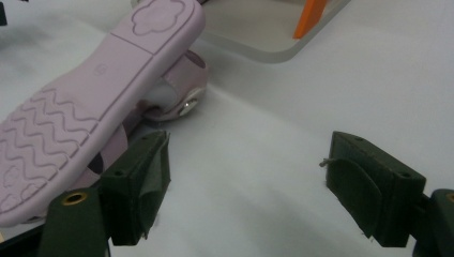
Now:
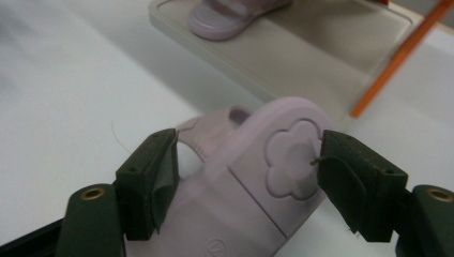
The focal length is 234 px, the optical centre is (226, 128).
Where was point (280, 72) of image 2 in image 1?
[234, 22]
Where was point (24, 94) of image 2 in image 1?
[40, 73]
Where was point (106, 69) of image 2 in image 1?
hidden
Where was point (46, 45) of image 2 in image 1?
[57, 42]
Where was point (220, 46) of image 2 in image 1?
hidden
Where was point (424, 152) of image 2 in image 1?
[374, 58]
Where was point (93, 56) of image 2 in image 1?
[89, 42]
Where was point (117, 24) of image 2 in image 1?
[108, 19]
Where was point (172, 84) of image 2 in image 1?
hidden
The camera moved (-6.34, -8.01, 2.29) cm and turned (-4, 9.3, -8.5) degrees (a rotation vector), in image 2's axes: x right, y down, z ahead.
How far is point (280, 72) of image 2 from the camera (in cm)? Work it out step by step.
Same point in image 1: (234, 22)
Lens distortion: small
Without the rotation = (234, 22) rotated by (4, -9.3, 8.5) degrees = (213, 1)
Disparity in y = 1 - 72 = -71 px
Pixels from centre = 1 - 128 = -127 px
Depth = (focal length * move down - pixels from centre * move ahead) / disparity = (234 * (-8.01) - (-127) * 2.29) / (-71) = (-1874.34 - (-290.83)) / (-71) = -1583.51 / (-71) = 22.3 cm
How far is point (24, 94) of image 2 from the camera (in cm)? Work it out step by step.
Same point in image 1: (40, 73)
Lens distortion: small
Without the rotation = (40, 73) rotated by (4, -9.3, 8.5) degrees = (-24, 9)
Disparity in y = 9 - 94 = -85 px
Pixels from centre = 9 - 128 = -119 px
Depth = (focal length * move down - pixels from centre * move ahead) / disparity = (234 * (-8.01) - (-119) * 2.29) / (-85) = (-1874.34 - (-272.51)) / (-85) = -1601.83 / (-85) = 18.8 cm
